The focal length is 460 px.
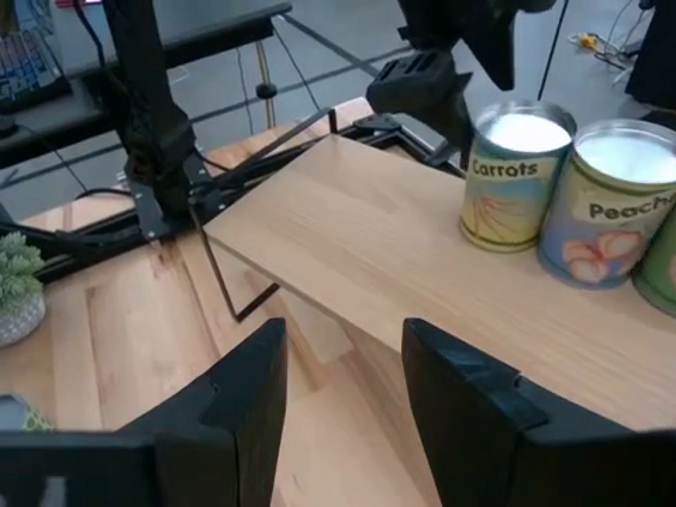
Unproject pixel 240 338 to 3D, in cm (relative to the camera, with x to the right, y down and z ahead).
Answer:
(-11.4, 9.9, 52.2)

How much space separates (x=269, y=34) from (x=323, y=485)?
88.2 centimetres

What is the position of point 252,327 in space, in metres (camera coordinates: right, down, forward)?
(-0.101, 0.087, 0.532)

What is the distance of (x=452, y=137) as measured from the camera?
35.7cm

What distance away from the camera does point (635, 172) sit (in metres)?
0.28

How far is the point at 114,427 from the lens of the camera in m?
0.46

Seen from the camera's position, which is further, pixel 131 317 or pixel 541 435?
pixel 131 317

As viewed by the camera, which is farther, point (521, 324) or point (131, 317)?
point (131, 317)

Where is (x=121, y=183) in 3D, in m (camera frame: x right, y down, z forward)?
(-0.372, -0.120, 0.762)

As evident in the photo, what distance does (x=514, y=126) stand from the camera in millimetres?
337

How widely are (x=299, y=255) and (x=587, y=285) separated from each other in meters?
0.22

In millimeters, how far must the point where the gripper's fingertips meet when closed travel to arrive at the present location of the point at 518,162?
252

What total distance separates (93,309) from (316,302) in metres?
0.37

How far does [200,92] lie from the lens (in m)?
2.94

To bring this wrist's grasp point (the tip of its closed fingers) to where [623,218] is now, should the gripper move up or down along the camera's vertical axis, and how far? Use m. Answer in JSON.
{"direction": "up", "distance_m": 0.040}

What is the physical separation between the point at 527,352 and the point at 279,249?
21.3 centimetres

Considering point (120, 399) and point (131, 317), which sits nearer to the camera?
point (120, 399)

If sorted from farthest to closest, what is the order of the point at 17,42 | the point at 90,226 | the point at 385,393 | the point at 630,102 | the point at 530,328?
the point at 630,102, the point at 17,42, the point at 90,226, the point at 385,393, the point at 530,328

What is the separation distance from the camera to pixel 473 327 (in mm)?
331

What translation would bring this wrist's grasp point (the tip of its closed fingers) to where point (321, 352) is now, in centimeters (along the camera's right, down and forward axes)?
(-2.2, 9.0, 39.1)

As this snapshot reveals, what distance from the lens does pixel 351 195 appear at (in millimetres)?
451

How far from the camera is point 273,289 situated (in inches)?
22.41

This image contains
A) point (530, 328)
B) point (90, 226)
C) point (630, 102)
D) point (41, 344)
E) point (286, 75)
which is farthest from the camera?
point (286, 75)

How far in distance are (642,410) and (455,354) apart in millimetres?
262

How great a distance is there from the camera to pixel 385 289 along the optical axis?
0.36 m

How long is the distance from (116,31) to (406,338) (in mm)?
503

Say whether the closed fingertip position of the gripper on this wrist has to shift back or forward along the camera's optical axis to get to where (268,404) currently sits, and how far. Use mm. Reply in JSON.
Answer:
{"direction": "back", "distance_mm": 32}
